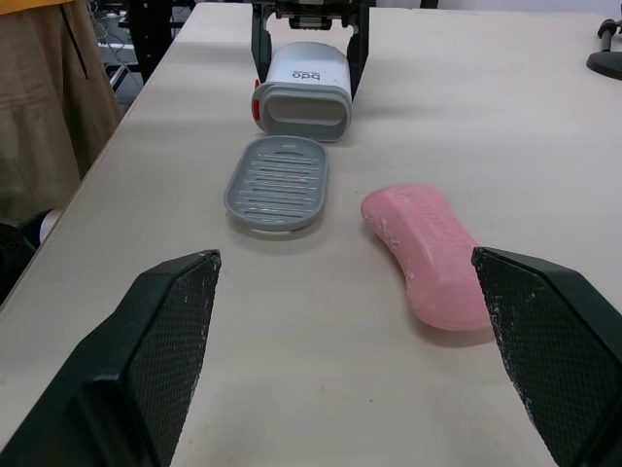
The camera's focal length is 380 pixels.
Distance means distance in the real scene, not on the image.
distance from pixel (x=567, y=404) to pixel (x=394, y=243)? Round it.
0.12 metres
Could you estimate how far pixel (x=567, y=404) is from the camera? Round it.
0.07 metres
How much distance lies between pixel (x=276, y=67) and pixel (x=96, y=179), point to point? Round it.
0.15 metres
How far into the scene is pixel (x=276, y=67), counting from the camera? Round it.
0.28 metres
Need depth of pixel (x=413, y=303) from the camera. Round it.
0.16 metres
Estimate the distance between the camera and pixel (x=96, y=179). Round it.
0.24 metres
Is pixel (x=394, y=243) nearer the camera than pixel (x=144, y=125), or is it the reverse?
Pixel (x=394, y=243)
